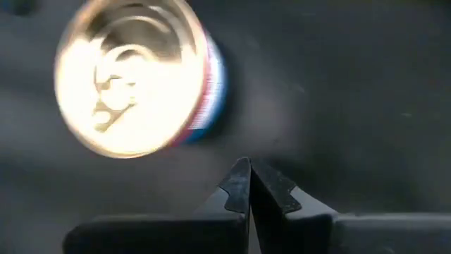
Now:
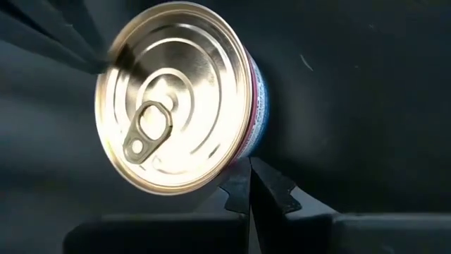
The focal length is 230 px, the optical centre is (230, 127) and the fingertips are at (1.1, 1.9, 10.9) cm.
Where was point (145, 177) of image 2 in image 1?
[108, 145]
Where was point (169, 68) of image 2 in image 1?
[134, 45]
